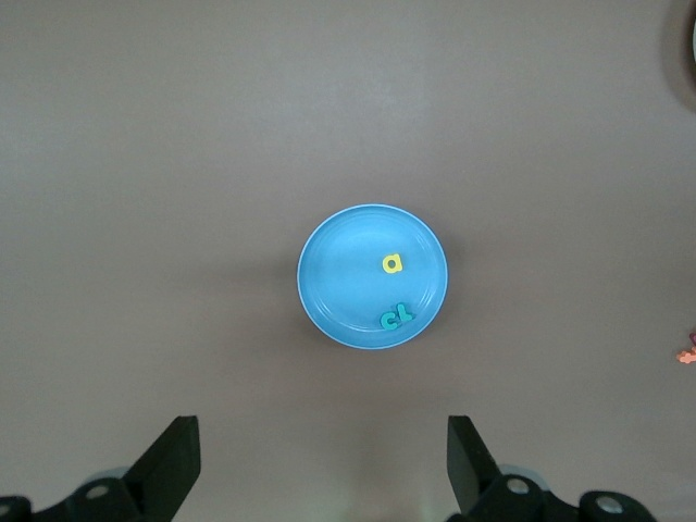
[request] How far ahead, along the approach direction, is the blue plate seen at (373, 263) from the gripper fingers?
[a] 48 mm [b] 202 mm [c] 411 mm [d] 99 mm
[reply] c
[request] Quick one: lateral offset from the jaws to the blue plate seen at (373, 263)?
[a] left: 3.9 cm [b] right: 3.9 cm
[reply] b
